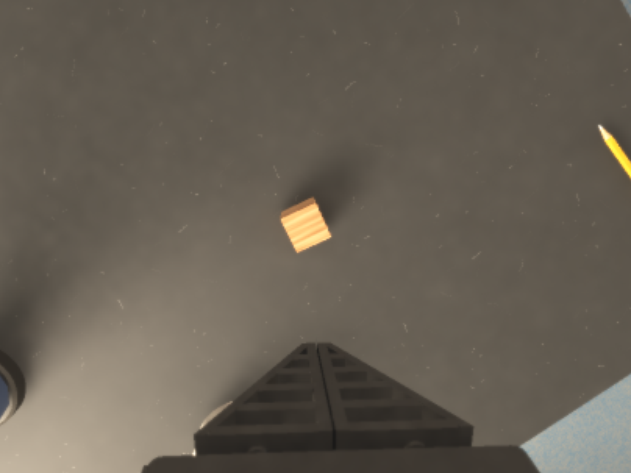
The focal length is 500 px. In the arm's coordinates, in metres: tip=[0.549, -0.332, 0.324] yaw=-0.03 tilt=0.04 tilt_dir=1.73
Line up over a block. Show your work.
Block: at (305, 225)
Where the gripper would land: (296, 203)
Error right in the picture: about 0.006 m
Error up in the picture: about -0.014 m
Picture right, in the arm's axes = (cos(yaw), sin(yaw)) = (cos(-0.03), sin(-0.03)) = (1.000, -0.030)
Picture up, in the arm's axes = (-sin(yaw), cos(yaw)) = (0.030, 1.000)
Move = error right * picture right + error up * picture up = 0.006 * (1.000, -0.030) + (-0.014) * (0.030, 1.000) = (0.006, -0.014) m
Goal = tip + move = (0.549, -0.332) + (0.006, -0.014) = (0.555, -0.346) m
Distance to move = sqrt(0.006^2 + (-0.014)^2) = 0.015 m
Lined up to begin with (within 0.02 m)? 0.015 < 0.02, so yes
